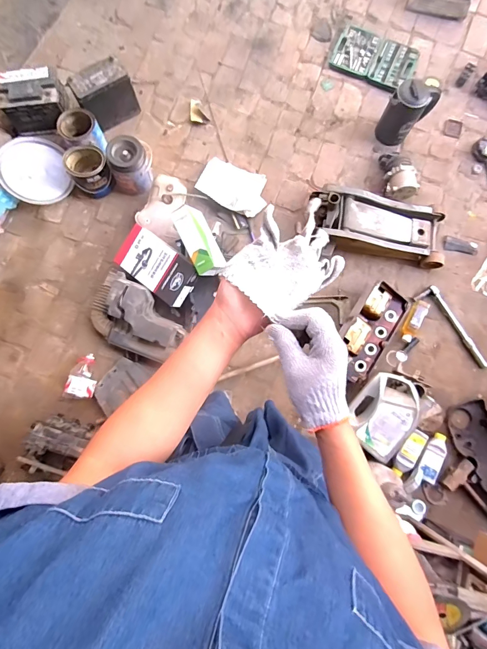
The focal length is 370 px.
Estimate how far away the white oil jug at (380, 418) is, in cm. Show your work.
Edges: (411, 381), (360, 445)
Actual size ≈ 30.0 cm
Apparent size = √((411 - 360)² + (445 - 381)²) = 82 px
Depth = focal length × actual size / apparent size = 370 × 30.0 / 82 = 135.4 cm
